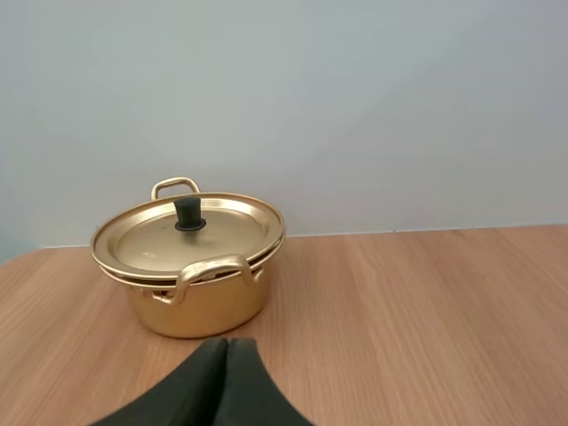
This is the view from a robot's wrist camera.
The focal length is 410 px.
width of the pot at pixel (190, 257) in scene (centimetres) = 15.8
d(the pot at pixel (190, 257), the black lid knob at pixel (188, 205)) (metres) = 0.056
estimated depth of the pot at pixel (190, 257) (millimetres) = 318
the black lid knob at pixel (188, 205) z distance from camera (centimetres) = 35.3
